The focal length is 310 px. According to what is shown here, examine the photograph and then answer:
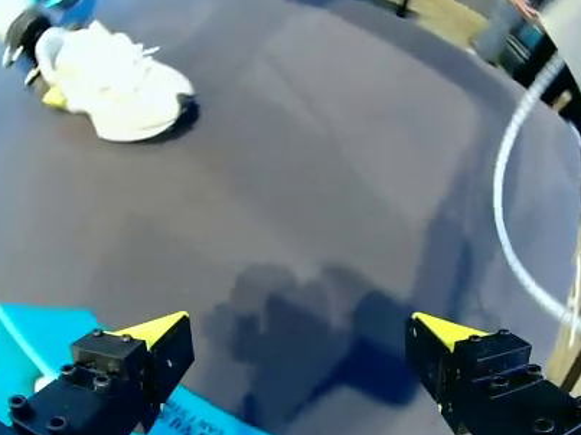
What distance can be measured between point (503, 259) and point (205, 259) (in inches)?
14.45

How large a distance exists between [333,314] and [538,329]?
0.987 ft

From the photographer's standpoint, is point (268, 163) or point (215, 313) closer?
point (215, 313)

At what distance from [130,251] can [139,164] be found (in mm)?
109

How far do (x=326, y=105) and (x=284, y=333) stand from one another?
280 mm

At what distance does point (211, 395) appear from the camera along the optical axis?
0.913 feet

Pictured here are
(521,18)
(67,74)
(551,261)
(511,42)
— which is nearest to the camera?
(67,74)

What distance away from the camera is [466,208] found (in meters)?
0.34

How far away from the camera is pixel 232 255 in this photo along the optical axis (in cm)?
32.1

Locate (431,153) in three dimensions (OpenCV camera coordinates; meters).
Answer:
(0.183, -0.082, 0.359)

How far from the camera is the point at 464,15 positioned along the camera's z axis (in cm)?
152.7

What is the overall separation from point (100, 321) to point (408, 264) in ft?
1.19

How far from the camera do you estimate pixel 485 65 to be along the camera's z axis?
41.3cm

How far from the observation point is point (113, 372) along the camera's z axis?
0.06 meters

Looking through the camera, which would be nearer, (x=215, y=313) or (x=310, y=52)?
(x=215, y=313)

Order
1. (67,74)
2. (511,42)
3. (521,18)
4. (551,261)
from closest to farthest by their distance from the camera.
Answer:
(67,74)
(551,261)
(521,18)
(511,42)

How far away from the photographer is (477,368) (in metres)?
0.06

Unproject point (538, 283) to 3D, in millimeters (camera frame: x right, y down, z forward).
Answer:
(343, 97, 314)

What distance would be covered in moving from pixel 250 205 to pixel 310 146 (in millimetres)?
102

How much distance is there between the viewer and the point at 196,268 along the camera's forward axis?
1.037ft

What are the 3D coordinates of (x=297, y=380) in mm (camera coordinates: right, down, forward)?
(6, 171, 286)

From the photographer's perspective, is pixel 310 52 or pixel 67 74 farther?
pixel 310 52

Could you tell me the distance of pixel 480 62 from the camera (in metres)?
0.41
